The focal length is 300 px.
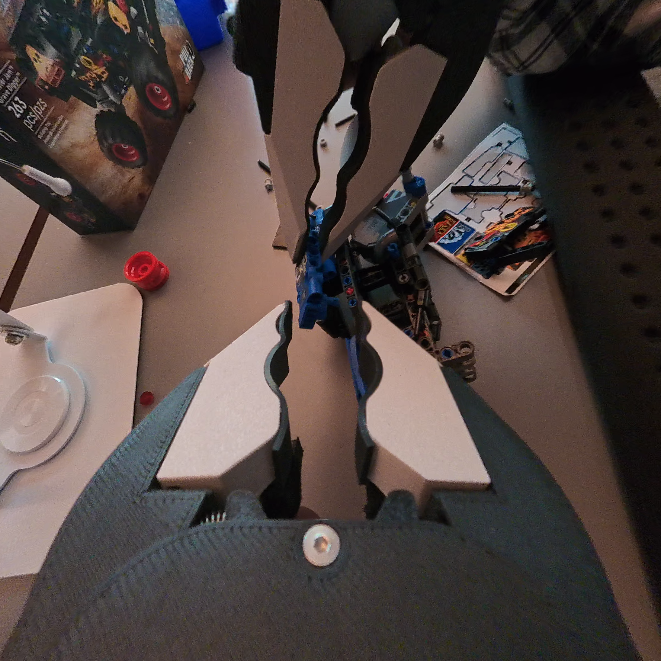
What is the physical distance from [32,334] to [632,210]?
479 millimetres

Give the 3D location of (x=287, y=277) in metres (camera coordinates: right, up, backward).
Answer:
(-0.038, 0.046, -0.261)

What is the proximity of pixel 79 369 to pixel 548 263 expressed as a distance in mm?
393

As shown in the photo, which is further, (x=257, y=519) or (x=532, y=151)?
(x=532, y=151)

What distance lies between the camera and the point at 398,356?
98 millimetres

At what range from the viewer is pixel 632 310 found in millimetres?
187

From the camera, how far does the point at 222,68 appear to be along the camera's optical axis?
394 millimetres

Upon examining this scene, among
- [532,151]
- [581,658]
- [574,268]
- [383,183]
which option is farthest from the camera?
[532,151]

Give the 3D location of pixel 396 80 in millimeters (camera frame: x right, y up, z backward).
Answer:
(25, 97, -118)

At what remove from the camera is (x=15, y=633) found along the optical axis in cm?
4.1

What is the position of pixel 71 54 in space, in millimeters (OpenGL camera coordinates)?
(-209, 222, -241)

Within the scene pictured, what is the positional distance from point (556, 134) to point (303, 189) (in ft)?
0.769

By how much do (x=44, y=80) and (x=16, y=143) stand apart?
0.171 feet

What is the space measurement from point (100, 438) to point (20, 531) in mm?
80

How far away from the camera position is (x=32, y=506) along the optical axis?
0.714ft

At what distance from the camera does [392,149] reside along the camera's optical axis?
0.133 meters

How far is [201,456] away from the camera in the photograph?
6.6cm

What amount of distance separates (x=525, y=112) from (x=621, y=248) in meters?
0.148

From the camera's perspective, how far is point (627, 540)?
0.538ft

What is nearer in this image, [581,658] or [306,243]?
[581,658]

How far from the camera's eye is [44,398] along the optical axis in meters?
0.241

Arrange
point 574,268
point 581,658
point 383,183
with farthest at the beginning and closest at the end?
point 574,268, point 383,183, point 581,658

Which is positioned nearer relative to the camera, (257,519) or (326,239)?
(257,519)
